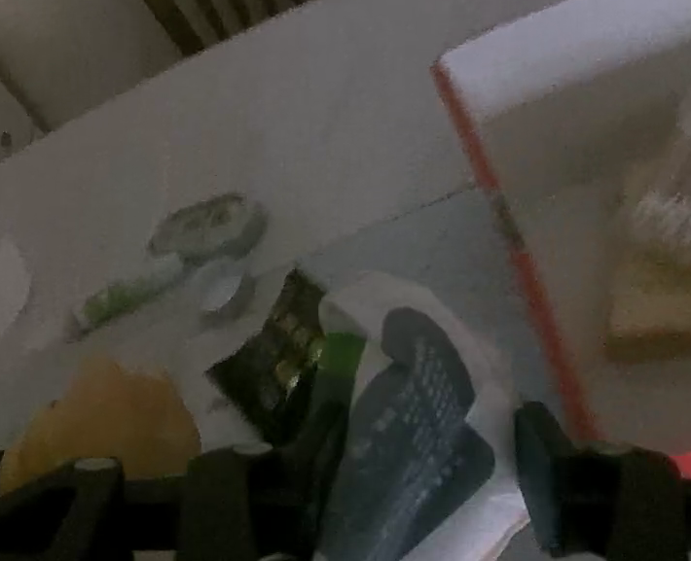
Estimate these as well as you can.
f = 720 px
Can you tell how much farther the camera is from pixel (252,37) than from pixel (0,439)? Reply in plain English. Around 164 mm deeper.
which is nearer, pixel (488,401) or pixel (193,374)
Reply in plain English. The nearer one is pixel (488,401).
Straight-line distance, pixel (193,374) to pixel (0,439)? Reply in plain English. About 168 mm, straight-line.
Estimate how far from the lens pixel (591,161) is. Reply in plain English. Around 358 mm.
How far is pixel (20,263) from where the picture was taken? Reply in plain English. Maybe 568 mm.
How far away from the viewer does pixel (656,34) sit? Reply in plain English. Approximately 308 mm.
